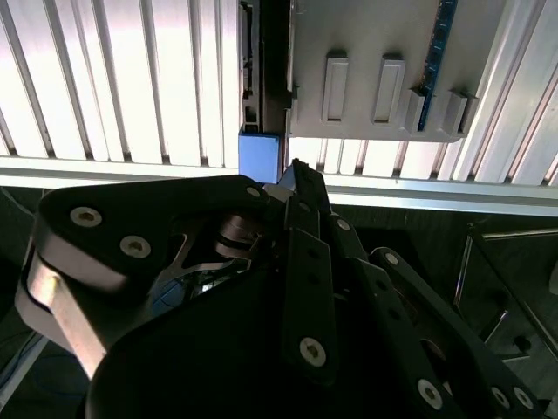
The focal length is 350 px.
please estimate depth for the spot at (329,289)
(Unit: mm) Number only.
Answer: 83
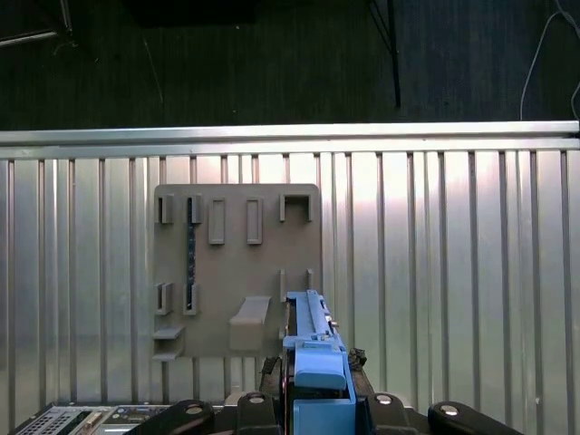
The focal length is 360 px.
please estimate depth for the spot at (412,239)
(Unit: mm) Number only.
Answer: 452
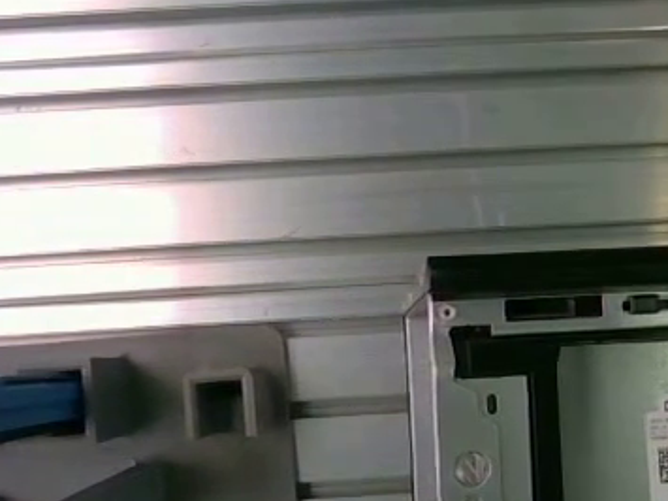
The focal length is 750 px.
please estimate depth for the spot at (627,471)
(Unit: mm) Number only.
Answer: 198
